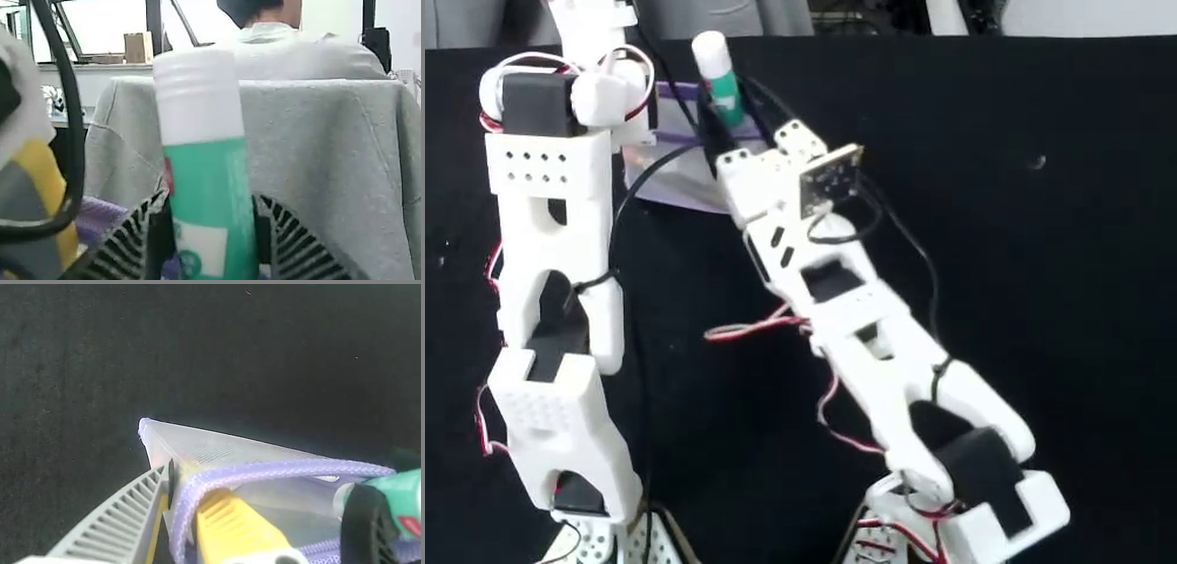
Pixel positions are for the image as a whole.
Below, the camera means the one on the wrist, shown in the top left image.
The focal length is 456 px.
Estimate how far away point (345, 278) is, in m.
0.093
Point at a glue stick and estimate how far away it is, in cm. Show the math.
Position in the image: (211, 220)
Opposite edges: (171, 207), (250, 198)
Size in pixels = sqrt((250 - 171)^2 + (207 - 198)^2) = 80 px
Actual size ≈ 2.0 cm
Distance from the camera = focal length * actual size / size in pixels = 456 * 2.0 / 80 = 11.4 cm
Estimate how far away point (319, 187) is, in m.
0.572
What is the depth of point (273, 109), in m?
0.580
